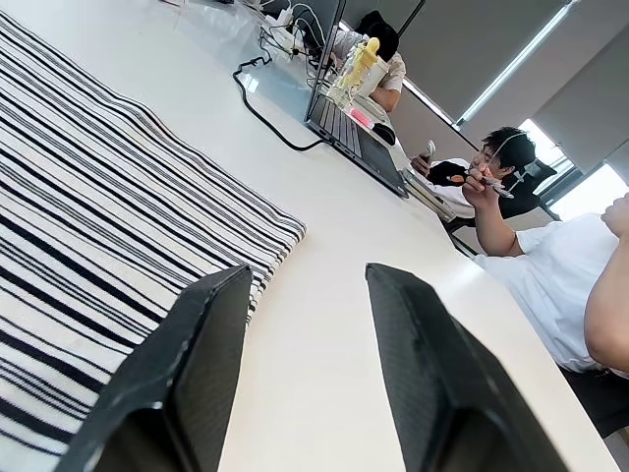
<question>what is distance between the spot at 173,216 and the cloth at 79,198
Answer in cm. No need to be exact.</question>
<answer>~5 cm.</answer>
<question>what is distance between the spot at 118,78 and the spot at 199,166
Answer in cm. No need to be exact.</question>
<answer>~12 cm.</answer>
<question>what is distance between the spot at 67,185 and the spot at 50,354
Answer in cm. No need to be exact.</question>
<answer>~10 cm.</answer>
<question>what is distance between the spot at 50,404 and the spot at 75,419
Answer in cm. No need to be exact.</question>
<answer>~1 cm.</answer>
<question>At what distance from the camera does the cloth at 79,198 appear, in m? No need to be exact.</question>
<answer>~0.16 m.</answer>
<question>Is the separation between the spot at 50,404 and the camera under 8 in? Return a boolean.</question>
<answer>True</answer>
